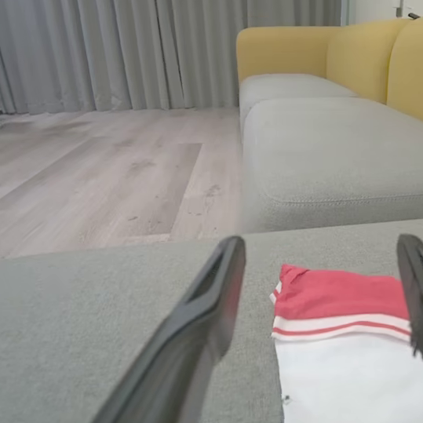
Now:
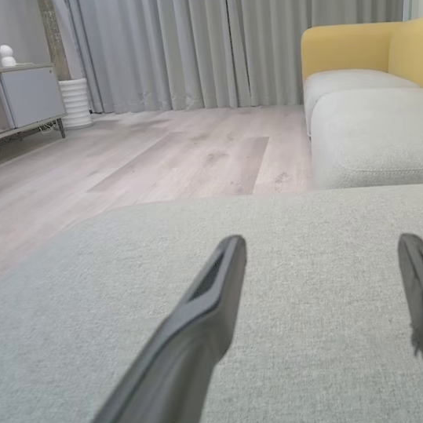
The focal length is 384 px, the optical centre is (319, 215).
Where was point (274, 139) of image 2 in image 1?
[207, 146]
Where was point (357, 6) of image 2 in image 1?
[294, 5]
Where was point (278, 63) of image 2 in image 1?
[213, 63]
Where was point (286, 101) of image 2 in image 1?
[222, 103]
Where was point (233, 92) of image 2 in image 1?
[164, 93]
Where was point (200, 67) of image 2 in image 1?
[127, 65]
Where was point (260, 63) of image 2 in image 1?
[193, 63]
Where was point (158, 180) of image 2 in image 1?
[73, 195]
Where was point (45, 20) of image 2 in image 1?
out of view
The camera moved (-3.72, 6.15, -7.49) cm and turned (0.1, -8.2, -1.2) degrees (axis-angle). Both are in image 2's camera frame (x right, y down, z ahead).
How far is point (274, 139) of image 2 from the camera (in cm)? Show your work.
Match in image 1: (207, 146)
Lens distortion: small
Corrected for the turn = (207, 146) rotated by (-0.1, 8.2, 1.2) degrees = (266, 147)
Shift in x = 266 - 274 = -8 px, too small to triangulate
Depth ≈ 235.7 cm
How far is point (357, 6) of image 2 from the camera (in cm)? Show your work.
Match in image 1: (294, 5)
Lens distortion: small
Corrected for the turn = (294, 5) rotated by (-0.1, 8.2, 1.2) degrees = (353, 6)
Shift in x = 353 - 357 = -4 px, too small to triangulate
Depth ≈ 338.3 cm
